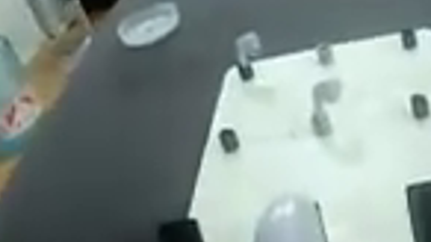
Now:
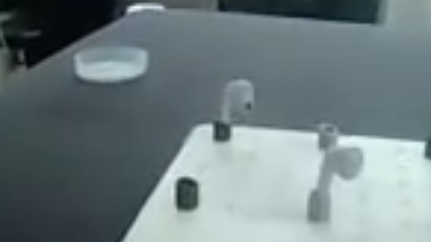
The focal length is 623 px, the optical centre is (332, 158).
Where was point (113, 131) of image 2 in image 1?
[164, 90]
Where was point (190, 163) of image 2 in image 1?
[227, 111]
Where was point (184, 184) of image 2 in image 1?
[225, 134]
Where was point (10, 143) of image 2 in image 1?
[94, 129]
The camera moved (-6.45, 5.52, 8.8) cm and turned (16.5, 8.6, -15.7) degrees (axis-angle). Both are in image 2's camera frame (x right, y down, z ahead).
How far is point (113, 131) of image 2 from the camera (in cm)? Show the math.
Match in image 1: (164, 90)
Lens distortion: too large to triangulate
Depth ≈ 36.7 cm
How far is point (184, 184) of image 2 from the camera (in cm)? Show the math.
Match in image 1: (225, 134)
Lens distortion: small
Corrected for the turn = (225, 134) rotated by (-16.5, -8.6, 15.7) degrees = (108, 273)
Disparity in y = 273 - 184 = 89 px
Pixels from centre = 273 - 158 = 115 px
Depth = (focal length × move down - pixels from centre × move ahead) / disparity = (623 × 5.52 - 115 × 8.8) / 89 = (3438.96 - 1012) / 89 = 2426.96 / 89 = 27.3 cm
